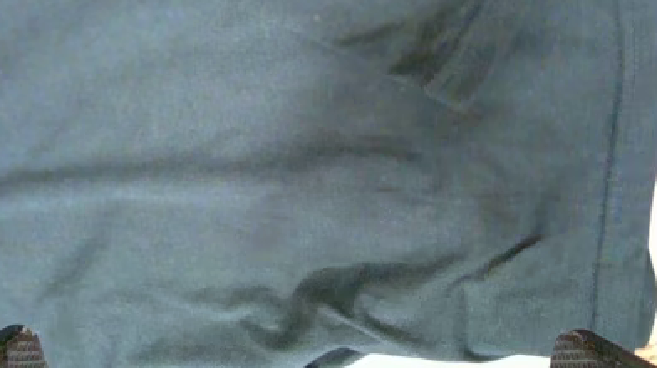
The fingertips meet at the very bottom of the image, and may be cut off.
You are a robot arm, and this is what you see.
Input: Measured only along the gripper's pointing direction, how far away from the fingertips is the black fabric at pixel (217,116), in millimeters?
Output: 184 mm in the pointing direction.
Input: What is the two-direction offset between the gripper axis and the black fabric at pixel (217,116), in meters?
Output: Move 0.040 m to the left and 0.023 m down.
